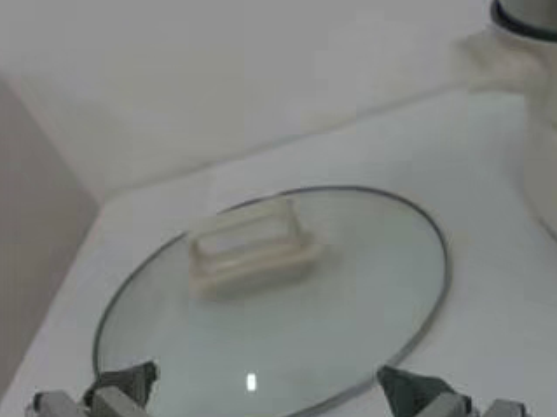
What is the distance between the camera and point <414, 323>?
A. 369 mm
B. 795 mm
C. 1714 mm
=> A.
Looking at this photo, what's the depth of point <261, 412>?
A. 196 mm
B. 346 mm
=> B.
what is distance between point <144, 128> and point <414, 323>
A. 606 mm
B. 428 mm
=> B.
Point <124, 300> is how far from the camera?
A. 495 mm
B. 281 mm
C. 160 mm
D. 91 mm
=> A.
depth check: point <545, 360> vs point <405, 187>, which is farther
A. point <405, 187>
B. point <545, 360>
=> A.
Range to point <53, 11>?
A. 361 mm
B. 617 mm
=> B.
